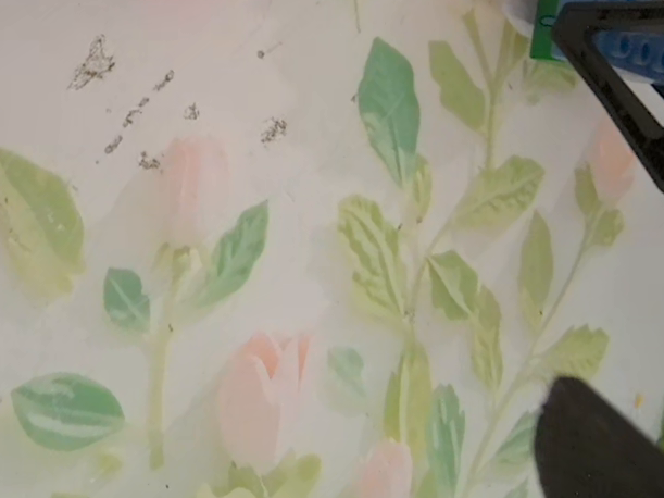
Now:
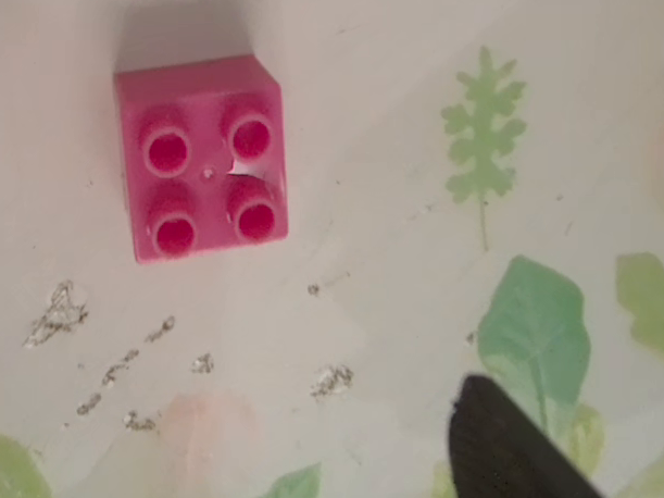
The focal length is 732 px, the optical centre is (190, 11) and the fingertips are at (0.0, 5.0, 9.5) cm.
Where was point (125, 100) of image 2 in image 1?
out of view
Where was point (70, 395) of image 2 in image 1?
[100, 135]
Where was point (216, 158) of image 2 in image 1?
out of view
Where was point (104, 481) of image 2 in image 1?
[123, 215]
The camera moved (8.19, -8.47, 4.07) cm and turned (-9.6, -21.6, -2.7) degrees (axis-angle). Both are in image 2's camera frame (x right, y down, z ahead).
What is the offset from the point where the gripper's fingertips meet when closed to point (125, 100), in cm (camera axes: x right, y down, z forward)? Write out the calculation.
Same point in image 1: out of view, so can't triangulate
Estimated depth: about 14.3 cm
Right of the camera = (x - centre x) * depth / focal length = (125 - 190) * 14.3 / 732 = -1.3 cm
Down from the camera = (y - centre y) * depth / focal length = (100 - 11) * 14.3 / 732 = 1.7 cm
From the fingertips = (right, down, depth) - fingertips = (-1.3, 1.7, 14.3) - (0.0, 5.0, 9.5) = (-1.3, -3.3, 4.8) cm
Would the fingertips close on that exact spot? no
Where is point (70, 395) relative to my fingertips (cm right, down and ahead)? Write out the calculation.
Same point in image 1: (100, 135)
Lens distortion: small
Corrected for the turn = (100, 135) rotated by (9.6, 21.6, 2.7) degrees = (377, 14)
Parallax in y = 14 - 395 = -381 px
Pixels from centre = 14 - 11 = 3 px
Depth = (focal length * move down - pixels from centre * move ahead) / parallax = (732 * (-8.47) - 3 * 4.07) / (-381) = (-6200.04 - 12.21) / (-381) = -6212.25 / (-381) = 16.3 cm
Right of the camera: about -2.7 cm
Down from the camera: about 8.0 cm
From the fingertips = (right, down, depth) - fingertips = (-2.7, 8.0, 16.3) - (0.0, 5.0, 9.5) = (-2.7, 3.0, 6.8) cm
Would the fingertips close on that exact spot? no
